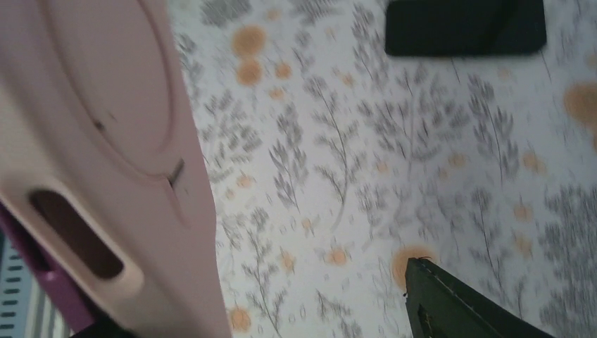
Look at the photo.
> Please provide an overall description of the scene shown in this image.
The image shows a pale surface decorated with grey leafy sprigs and scattered orange-tan spots. A blurred, pale object with a slot-like opening fills much of the left side, while a dark rectangular item with rounded corners lies near the top. Another dark object enters the view at the bottom right.
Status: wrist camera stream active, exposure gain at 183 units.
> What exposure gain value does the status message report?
183 units.
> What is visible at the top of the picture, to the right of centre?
A dark rectangular object with rounded corners.
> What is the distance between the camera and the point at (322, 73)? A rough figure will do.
Maybe 0.32 meters.
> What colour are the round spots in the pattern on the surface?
The round spots are orange-tan.
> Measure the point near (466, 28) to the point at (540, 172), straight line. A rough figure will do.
~0.15 meters
